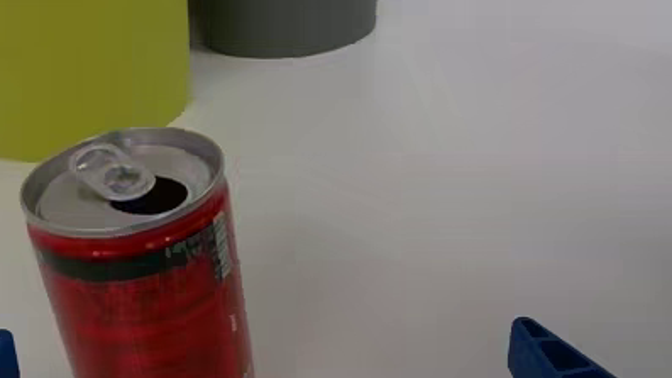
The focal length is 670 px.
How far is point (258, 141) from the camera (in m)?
0.408
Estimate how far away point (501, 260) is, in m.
0.280
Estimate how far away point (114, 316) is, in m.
0.160
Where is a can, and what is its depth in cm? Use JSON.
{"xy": [151, 316], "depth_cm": 16.1}
